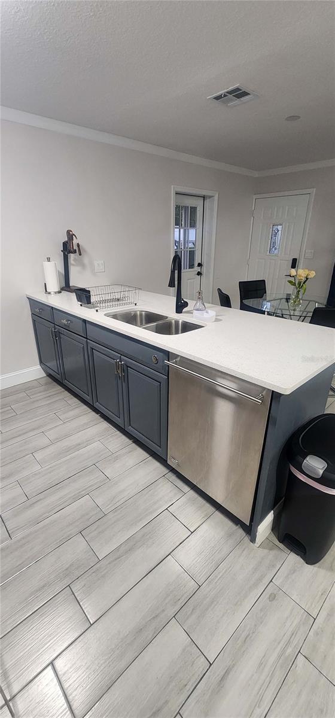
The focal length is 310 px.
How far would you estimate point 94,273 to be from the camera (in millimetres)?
3416

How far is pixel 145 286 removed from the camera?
400cm

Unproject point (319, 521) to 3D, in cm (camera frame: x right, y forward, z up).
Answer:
(65, 133, -70)

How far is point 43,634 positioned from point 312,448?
131cm

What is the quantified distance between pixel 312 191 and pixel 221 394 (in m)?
4.38

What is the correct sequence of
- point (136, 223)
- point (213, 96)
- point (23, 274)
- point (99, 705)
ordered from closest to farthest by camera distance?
point (99, 705) < point (213, 96) < point (23, 274) < point (136, 223)

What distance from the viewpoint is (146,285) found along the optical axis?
13.2 ft

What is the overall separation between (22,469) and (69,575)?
0.85m

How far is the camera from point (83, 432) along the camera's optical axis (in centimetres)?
241

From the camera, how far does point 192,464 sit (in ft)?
5.69

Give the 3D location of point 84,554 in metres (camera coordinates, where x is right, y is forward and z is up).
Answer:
(-0.40, 1.50, -0.95)

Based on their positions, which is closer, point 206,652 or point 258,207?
point 206,652

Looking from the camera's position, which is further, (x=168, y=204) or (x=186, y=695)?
(x=168, y=204)

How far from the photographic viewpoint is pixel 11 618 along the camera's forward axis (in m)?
1.26

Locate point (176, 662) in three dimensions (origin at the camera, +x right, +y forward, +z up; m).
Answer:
(0.03, 1.13, -1.11)

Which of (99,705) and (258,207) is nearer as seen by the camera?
(99,705)

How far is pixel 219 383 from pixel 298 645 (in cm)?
103

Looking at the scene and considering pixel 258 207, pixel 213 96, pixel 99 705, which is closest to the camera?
pixel 99 705

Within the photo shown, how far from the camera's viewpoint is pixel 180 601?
131 centimetres

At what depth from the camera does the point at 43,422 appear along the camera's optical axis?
8.37 ft

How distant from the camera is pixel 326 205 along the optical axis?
14.4 feet

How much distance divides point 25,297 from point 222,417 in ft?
7.98

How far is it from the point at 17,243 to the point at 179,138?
2.01 meters
